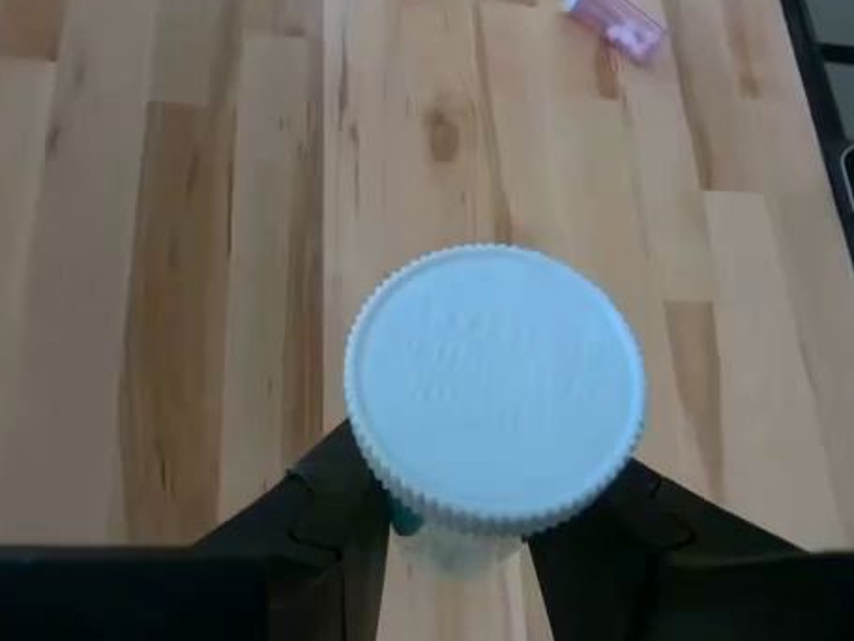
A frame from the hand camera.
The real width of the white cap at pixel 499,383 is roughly three centimetres.
